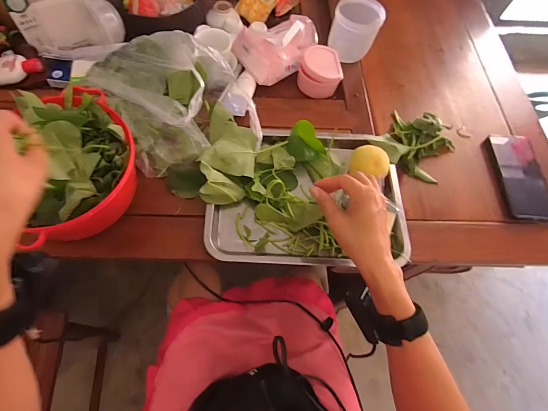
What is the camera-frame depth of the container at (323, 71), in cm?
65.3
